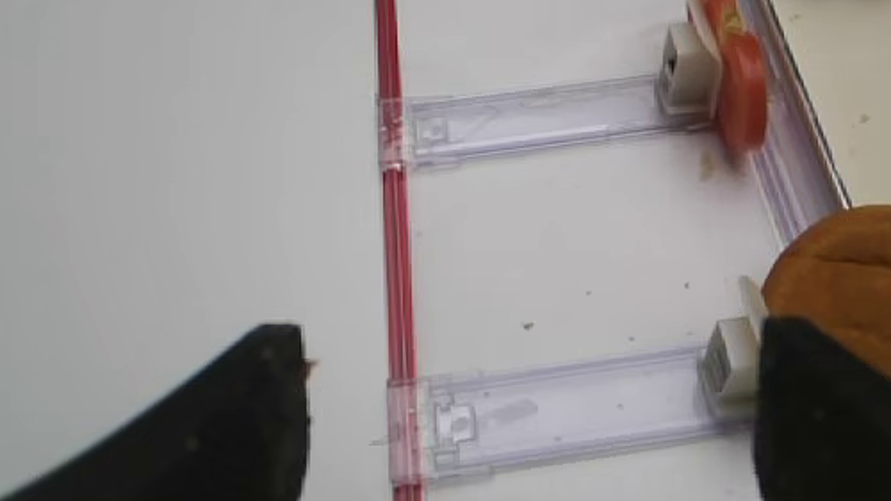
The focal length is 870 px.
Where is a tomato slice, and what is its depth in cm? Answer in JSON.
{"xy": [743, 106], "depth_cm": 34.9}
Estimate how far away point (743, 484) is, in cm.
31.4
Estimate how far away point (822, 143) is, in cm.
36.8
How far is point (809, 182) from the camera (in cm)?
37.6
